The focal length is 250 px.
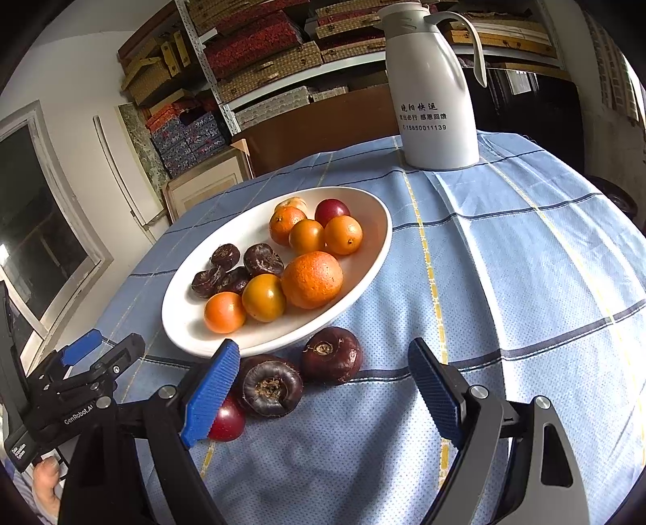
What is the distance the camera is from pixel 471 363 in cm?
12.8

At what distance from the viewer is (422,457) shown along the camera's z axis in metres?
0.098

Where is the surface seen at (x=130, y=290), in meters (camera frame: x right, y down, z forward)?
(-0.395, 0.032, 0.390)

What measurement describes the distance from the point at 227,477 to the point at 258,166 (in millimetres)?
1295

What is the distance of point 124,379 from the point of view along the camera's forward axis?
0.212 metres

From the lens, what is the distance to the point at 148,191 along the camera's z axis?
119.5 centimetres

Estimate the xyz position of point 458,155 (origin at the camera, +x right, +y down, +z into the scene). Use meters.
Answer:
(0.208, -0.187, 0.317)

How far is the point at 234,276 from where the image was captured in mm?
232

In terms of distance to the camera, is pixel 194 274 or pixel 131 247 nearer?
pixel 194 274

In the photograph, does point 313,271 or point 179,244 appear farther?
point 179,244

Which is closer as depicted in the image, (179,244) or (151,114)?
(179,244)

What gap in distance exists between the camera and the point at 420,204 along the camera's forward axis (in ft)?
0.927

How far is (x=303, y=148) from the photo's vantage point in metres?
1.096

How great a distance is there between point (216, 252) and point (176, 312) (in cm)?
9.2

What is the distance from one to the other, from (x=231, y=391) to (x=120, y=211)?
1470mm

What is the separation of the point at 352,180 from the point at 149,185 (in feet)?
4.752

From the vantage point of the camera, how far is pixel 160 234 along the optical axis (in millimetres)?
1306

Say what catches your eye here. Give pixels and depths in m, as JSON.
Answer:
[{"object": "loose dark fruit", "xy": [331, 354], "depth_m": 0.150}, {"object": "plate", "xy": [375, 258], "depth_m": 0.187}]
